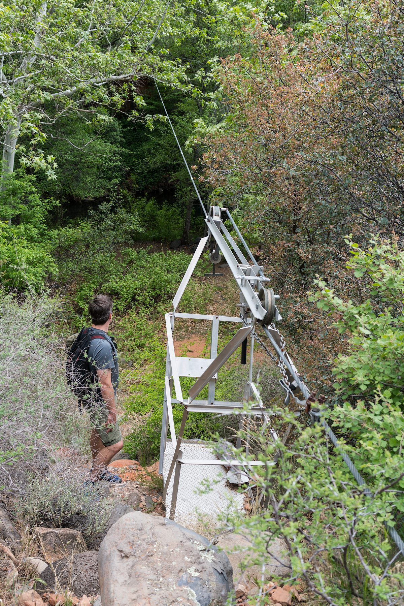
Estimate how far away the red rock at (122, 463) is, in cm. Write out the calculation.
Endpoints: (107, 465), (139, 463)
True size ≈ 32.6 cm
Size in the image = sqrt((139 - 107)^2 + (465 - 463)^2) = 32 px
Focal length ≈ 480 px
Distance from the camera = focal length * true size / size in the image = 480 * 32.6 / 32 = 489.0 cm
